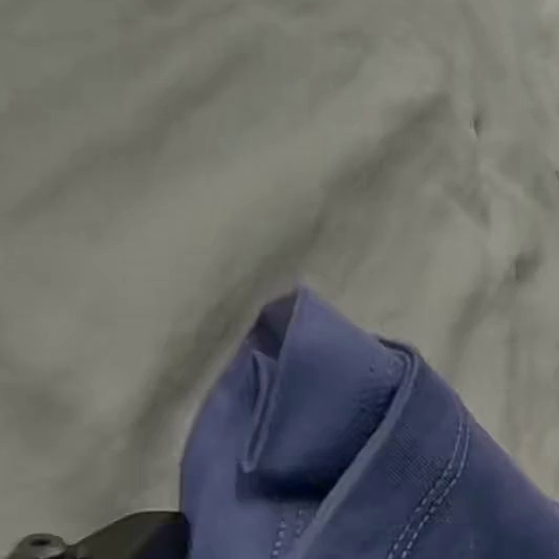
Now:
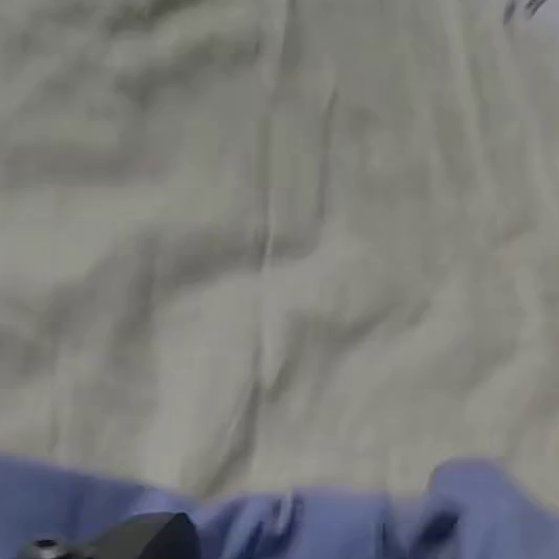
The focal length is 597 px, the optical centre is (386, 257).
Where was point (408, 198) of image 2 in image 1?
out of view
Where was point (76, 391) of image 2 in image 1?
out of view
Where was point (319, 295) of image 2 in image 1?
out of view
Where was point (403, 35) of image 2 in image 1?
out of view
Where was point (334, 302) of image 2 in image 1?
out of view
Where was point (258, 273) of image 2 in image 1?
out of view
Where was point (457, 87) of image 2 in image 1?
out of view
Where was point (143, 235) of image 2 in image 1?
out of view
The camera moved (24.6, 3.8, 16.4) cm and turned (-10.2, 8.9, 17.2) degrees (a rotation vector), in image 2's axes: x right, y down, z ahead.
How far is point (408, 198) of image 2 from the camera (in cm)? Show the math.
In image 1: out of view, so can't triangulate
Depth by eye ≈ 34.7 cm
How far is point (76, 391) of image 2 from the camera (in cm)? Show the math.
In image 1: out of view, so can't triangulate
Depth by eye ≈ 15.4 cm
